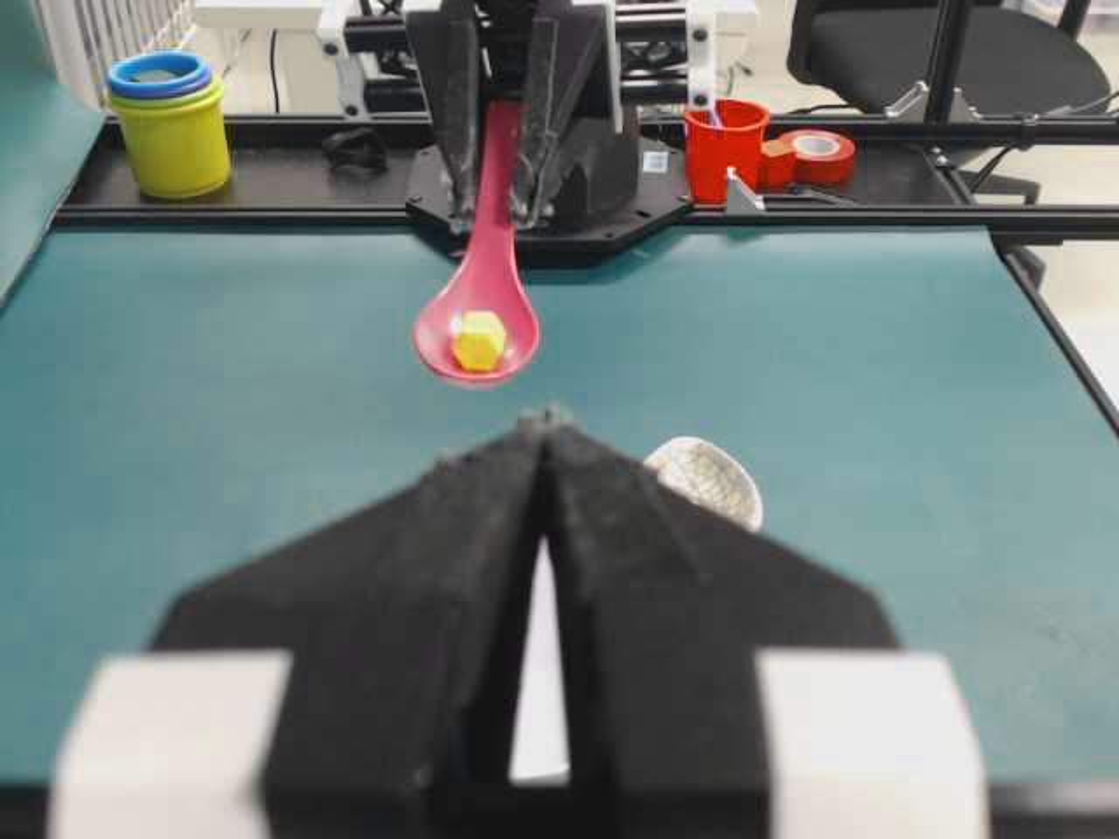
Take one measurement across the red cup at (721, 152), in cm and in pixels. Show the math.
Physical size ≈ 5.4 cm
Edges: (688, 152), (759, 152)
Size in the image = 759 - 688 = 71 px
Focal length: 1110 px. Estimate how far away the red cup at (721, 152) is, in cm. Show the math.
Distance = focal length * physical size / size in the image = 1110 * 5.4 / 71 = 84.4 cm
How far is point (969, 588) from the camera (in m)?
0.519
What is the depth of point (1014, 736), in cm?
45.1
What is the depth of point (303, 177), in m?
0.877
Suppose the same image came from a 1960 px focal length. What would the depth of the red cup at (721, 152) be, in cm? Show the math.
Distance = focal length * physical size / size in the image = 1960 * 5.4 / 71 = 149.1 cm
